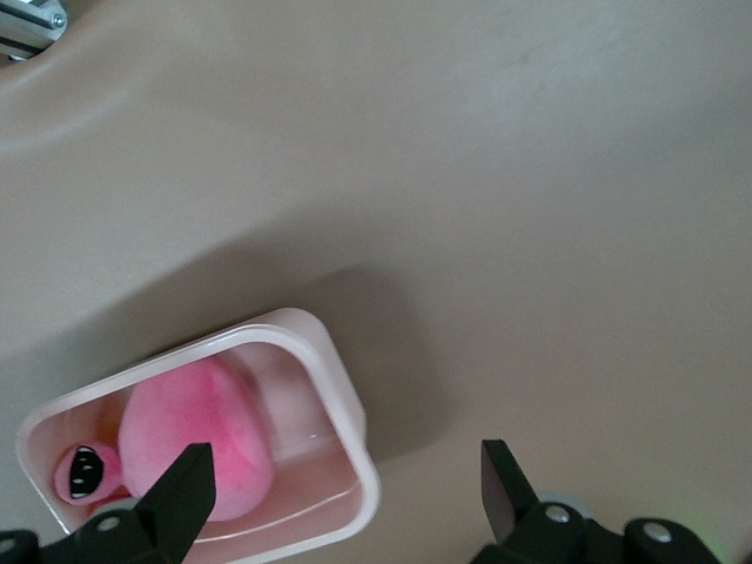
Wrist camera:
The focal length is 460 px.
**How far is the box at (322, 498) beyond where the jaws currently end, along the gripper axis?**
0.304 m

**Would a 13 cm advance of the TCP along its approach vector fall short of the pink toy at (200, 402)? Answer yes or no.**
yes

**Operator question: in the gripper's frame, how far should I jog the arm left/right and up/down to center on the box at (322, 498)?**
left by 0.047 m, down by 0.209 m

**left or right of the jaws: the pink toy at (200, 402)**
left

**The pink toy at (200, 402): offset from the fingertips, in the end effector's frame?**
left by 0.159 m, down by 0.086 m, forward by 0.267 m

